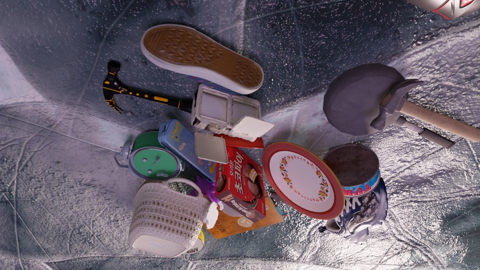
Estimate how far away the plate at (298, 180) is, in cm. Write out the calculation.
Opposite edges: (263, 151), (342, 210)
Actual size across the view ≈ 23.7 cm
Size in pixels = √((342 − 263)² + (210 − 151)²) = 99 px
Focal length ≈ 340 px
Distance from the camera = focal length × actual size ÷ size in pixels = 340 × 23.7 ÷ 99 = 81.4 cm
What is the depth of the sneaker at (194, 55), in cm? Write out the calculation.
Opposite edges: (142, 36), (263, 76)
Actual size across the view ≈ 24.5 cm
Size in pixels = √((263 − 142)² + (76 − 36)²) = 127 px
Distance from the camera = focal length × actual size ÷ size in pixels = 340 × 24.5 ÷ 127 = 65.6 cm
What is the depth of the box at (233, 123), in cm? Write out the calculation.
Opposite edges: (191, 124), (274, 125)
Actual size across the view ≈ 16.0 cm
Size in pixels = √((274 − 191)² + (125 − 124)²) = 83 px
Distance from the camera = focal length × actual size ÷ size in pixels = 340 × 16.0 ÷ 83 = 65.5 cm
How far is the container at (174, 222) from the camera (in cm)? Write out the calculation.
Opposite edges: (131, 217), (204, 217)
Actual size across the view ≈ 18.6 cm
Size in pixels = 204 − 131 = 73 px
Distance from the camera = focal length × actual size ÷ size in pixels = 340 × 18.6 ÷ 73 = 86.6 cm
